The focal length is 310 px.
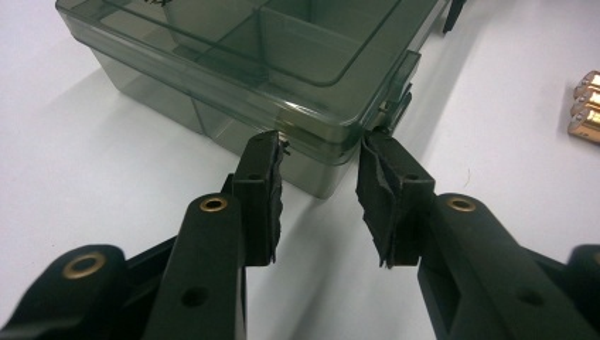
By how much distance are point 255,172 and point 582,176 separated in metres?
0.15

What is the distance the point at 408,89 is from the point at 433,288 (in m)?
0.07

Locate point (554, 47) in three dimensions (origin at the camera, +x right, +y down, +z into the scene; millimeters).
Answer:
(161, -78, 194)

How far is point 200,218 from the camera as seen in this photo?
0.07 meters

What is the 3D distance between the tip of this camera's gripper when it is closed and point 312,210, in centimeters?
2.9

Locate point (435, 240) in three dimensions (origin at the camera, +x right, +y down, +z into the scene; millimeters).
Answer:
(31, 16, 70)

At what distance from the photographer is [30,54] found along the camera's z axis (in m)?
0.18

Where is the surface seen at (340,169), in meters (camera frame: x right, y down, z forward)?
(0.014, 0.000, 0.105)

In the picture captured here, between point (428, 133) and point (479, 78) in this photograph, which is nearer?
point (428, 133)

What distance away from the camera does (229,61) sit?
0.10 metres

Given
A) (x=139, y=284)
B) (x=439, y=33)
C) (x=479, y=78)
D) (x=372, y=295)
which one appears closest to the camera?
(x=139, y=284)

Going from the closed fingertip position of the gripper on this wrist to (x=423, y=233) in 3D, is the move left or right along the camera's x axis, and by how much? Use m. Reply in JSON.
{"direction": "right", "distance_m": 0.026}

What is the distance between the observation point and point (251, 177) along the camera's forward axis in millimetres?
74

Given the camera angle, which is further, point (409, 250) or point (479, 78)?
point (479, 78)

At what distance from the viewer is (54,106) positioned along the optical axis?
156 millimetres

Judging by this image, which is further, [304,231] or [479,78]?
[479,78]

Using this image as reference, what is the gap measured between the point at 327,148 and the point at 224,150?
0.07m

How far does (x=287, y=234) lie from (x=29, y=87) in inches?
6.41

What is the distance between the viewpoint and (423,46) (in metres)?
0.19

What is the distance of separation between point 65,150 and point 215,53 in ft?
0.31

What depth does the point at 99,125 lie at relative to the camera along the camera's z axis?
0.15 meters

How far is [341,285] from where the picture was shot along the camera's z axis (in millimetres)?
111

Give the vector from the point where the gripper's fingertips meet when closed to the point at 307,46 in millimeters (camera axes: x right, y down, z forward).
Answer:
(-2, -40, 3)

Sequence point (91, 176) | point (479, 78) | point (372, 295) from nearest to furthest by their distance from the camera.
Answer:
point (372, 295), point (91, 176), point (479, 78)

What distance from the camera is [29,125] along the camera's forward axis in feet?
0.49

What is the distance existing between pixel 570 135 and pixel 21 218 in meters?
0.25

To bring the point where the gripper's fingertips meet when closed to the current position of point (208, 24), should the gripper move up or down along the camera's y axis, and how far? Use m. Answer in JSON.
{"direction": "up", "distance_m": 0.050}
